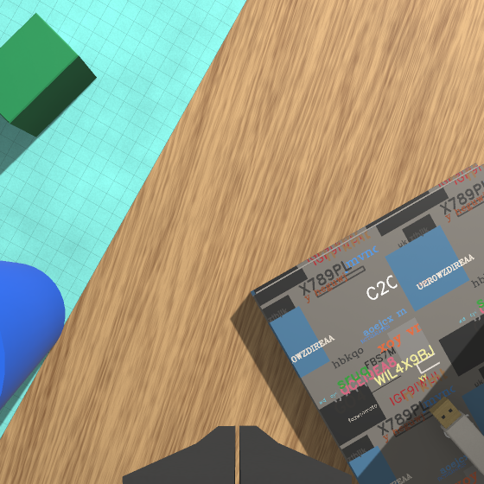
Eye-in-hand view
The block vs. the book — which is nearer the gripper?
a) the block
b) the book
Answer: b)
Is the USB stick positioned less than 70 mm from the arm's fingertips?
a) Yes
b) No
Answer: b)
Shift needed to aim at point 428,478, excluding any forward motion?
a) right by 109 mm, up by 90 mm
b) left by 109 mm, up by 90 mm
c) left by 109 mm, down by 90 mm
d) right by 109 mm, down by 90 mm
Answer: d)
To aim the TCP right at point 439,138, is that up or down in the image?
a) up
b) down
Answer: a)
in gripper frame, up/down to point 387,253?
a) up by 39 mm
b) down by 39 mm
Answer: a)
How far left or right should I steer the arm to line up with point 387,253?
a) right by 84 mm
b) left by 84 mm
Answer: a)
